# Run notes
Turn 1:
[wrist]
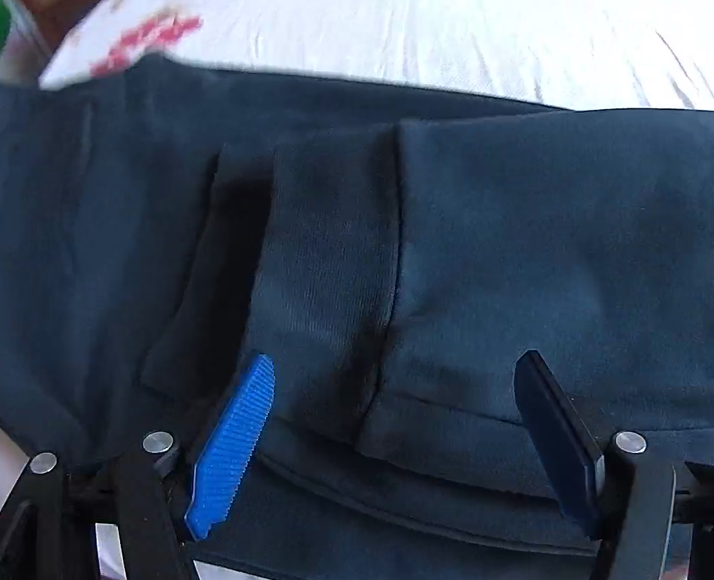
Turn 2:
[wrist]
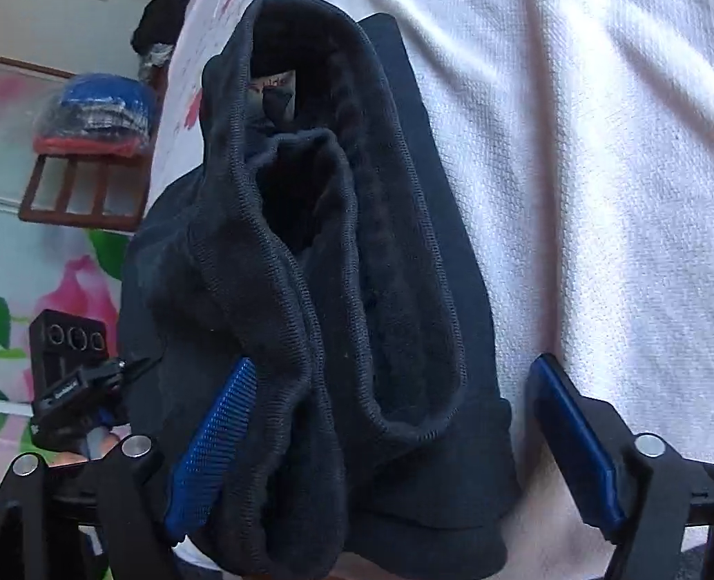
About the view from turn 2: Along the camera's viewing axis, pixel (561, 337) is 4.0 in out.
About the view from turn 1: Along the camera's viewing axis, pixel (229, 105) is 9.1 in out.
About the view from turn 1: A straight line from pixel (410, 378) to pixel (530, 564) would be 3.4 in long.
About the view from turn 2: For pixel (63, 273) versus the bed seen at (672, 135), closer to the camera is the bed seen at (672, 135).
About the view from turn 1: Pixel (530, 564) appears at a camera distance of 4.9 in.
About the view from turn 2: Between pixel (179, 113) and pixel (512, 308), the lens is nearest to pixel (512, 308).
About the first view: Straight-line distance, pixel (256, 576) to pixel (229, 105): 9.6 in.
